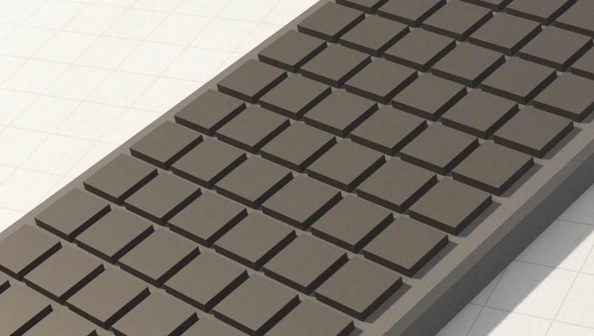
The 3D distance between the spot at pixel (346,198) and the spot at pixel (235,262) comes to 3.6 centimeters.
The 3D distance between the spot at pixel (499,284) and the spot at pixel (368,139) comes to 6.2 centimeters.
The 3D distance between the spot at pixel (553,183) and the spot at pixel (83,330) comes to 13.2 centimeters.
Seen from the camera, the spot at pixel (83,330) lies at a depth of 38.6 centimeters.
The distance from the camera to the spot at pixel (346,198) is 40.9 centimeters.
